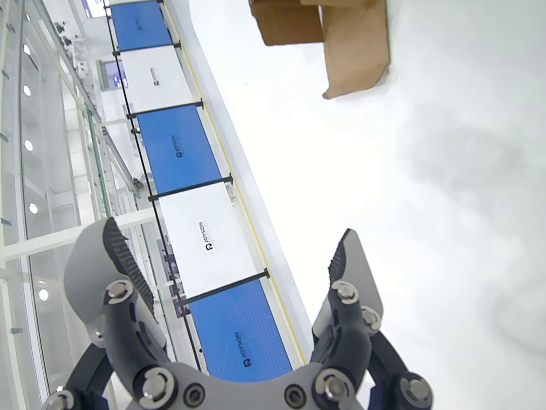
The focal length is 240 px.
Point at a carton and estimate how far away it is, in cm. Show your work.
Location: (344, 22)
Endpoints: (260, 31), (386, 23)
Apparent size = sqrt((386 - 260)**2 + (31 - 23)**2) = 126 px
Physical size ~ 11.2 cm
Depth = focal length * physical size / apparent size = 240 * 11.2 / 126 = 21.3 cm
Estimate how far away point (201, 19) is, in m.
0.592
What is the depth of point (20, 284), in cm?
365.0
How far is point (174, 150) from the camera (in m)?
3.395
